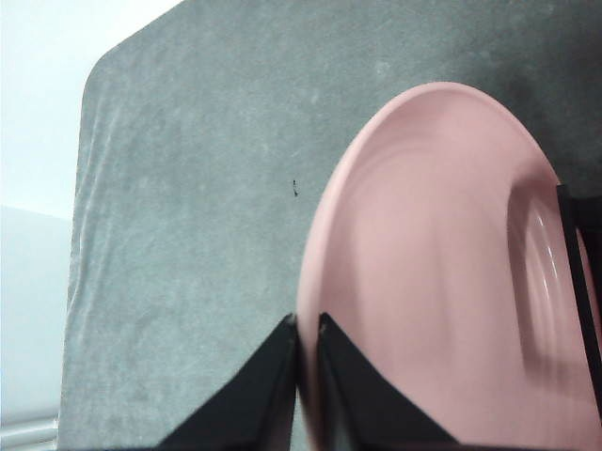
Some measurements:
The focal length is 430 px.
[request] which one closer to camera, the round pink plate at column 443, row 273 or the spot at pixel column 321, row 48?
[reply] The round pink plate at column 443, row 273
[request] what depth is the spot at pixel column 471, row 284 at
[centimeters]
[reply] 20.5 centimeters
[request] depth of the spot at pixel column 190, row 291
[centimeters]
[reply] 43.4 centimeters
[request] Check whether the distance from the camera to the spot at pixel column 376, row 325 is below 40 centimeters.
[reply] Yes
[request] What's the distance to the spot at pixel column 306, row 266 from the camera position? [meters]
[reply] 0.123 meters
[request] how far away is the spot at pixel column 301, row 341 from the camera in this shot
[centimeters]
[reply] 10.8 centimeters
